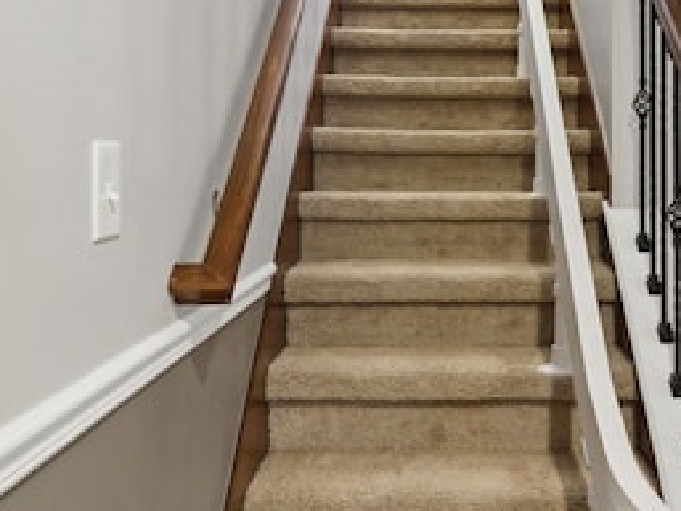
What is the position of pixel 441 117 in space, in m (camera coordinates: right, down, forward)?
(0.37, -0.50, 2.75)

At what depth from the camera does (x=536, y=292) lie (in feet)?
6.94

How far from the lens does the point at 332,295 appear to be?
2187 mm

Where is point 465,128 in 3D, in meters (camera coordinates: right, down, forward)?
(0.45, -0.46, 2.72)

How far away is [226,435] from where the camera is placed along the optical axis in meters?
1.72

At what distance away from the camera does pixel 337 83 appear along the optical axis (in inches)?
109

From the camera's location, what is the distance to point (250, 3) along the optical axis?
6.01 ft

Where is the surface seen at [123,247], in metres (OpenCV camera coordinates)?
(-0.29, -0.02, 1.14)

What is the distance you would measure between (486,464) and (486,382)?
184 mm

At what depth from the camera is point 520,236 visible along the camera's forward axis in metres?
2.35

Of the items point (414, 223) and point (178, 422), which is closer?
point (178, 422)

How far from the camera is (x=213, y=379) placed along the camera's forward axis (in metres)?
1.60

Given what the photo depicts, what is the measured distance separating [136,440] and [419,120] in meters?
1.81

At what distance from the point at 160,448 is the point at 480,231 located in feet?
4.25

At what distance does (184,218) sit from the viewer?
1.39 meters

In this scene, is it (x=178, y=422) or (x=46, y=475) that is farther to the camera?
(x=178, y=422)

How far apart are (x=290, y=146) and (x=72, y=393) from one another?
1.44 meters

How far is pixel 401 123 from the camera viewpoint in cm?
279

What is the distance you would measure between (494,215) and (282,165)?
65 centimetres

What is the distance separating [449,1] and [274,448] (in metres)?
1.94

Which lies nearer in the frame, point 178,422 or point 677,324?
point 178,422

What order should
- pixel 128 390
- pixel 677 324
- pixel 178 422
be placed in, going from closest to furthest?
1. pixel 128 390
2. pixel 178 422
3. pixel 677 324

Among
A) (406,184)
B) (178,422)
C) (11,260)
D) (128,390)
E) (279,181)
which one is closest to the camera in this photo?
(11,260)
